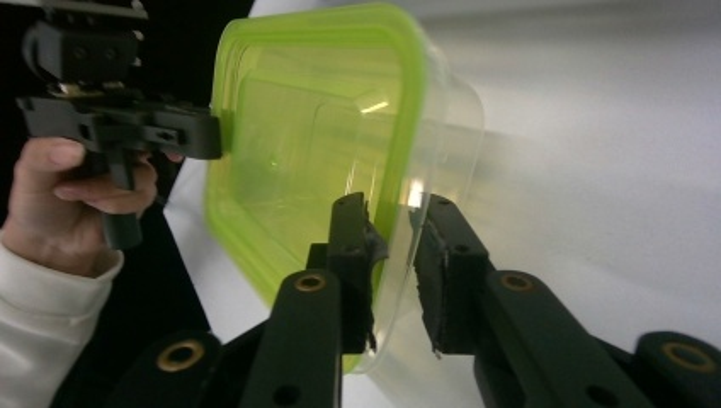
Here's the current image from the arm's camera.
Distance of pixel (414, 131) from the lens? 8.1 cm
Tell me the distance between the camera and pixel (584, 249). 10.9 cm
Estimate the camera's range to pixel (31, 264). 26.6 cm
What depth does the camera see pixel (221, 264) at? 29.5 cm
Let me know the depth of pixel (107, 106). 21.9 cm
Depth to pixel (94, 235), please. 27.1 cm
What's the range from the camera to pixel (514, 111)? 13.9 cm
